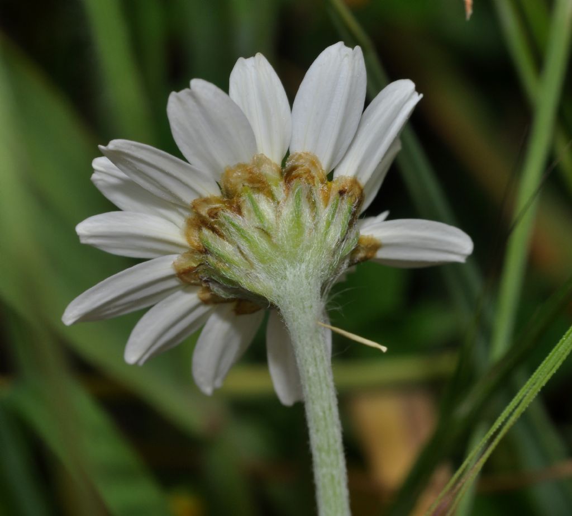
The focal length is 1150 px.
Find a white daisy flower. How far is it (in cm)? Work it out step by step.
Location: (251, 211)
Edges: (65, 323), (417, 94)
Apparent size = sqrt((417 - 65)**2 + (323 - 94)**2) = 420 px
True size ~ 3.1 cm
Distance from the camera = focal length * true size / apparent size = 1150 * 3.1 / 420 = 8.5 cm
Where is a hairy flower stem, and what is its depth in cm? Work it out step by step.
Location: (318, 400)
Edges: (301, 288), (337, 515)
Apparent size = sqrt((337 - 301)**2 + (515 - 288)**2) = 230 px
True size ~ 1.6 cm
Distance from the camera = focal length * true size / apparent size = 1150 * 1.6 / 230 = 8.0 cm
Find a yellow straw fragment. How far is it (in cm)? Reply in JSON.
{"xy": [354, 336], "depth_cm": 8.3}
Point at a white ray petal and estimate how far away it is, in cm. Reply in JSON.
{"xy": [329, 104], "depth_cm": 8.1}
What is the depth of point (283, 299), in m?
0.084
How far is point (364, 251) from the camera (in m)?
0.089
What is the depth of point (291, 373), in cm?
9.5
